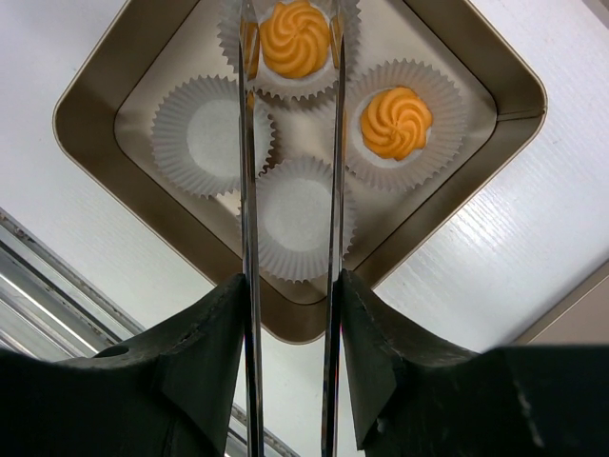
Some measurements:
The horizontal direction the paper cup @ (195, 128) must move in the image to reach the small round orange-yellow cookie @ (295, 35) is right.
The answer for where the paper cup is vertically in the image relative to the small round orange-yellow cookie is down.
